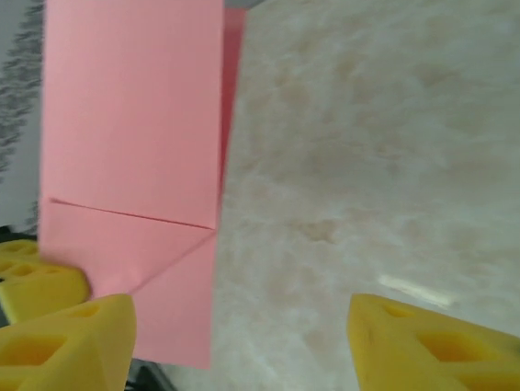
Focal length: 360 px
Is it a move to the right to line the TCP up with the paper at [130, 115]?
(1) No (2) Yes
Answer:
(1) No
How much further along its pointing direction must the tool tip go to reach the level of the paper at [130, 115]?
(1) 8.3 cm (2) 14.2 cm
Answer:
(1) 8.3 cm
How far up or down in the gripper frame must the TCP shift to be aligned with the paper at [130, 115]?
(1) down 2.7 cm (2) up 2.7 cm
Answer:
(2) up 2.7 cm
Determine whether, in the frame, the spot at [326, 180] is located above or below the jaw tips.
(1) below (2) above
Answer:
(2) above
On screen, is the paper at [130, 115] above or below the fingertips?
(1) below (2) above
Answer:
(2) above
